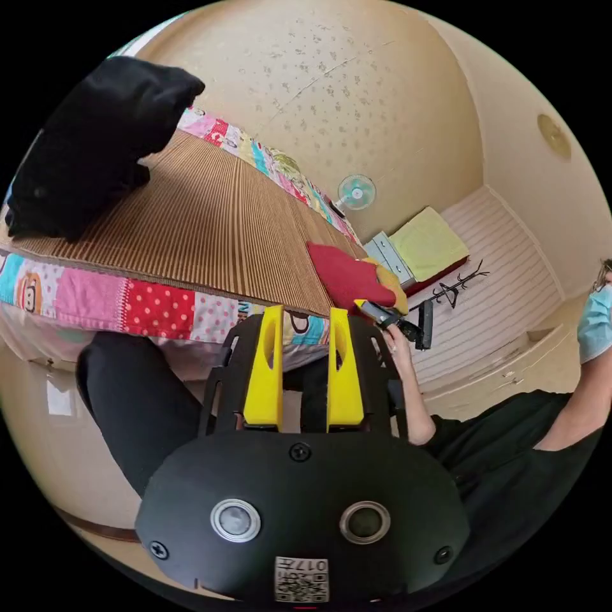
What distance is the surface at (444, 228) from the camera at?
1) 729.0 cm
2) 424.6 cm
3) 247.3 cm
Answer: 3
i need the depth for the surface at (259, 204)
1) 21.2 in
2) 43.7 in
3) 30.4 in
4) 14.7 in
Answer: 3
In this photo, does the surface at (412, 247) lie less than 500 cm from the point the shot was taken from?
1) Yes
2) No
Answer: 1
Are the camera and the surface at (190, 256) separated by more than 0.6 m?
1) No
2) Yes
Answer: 1
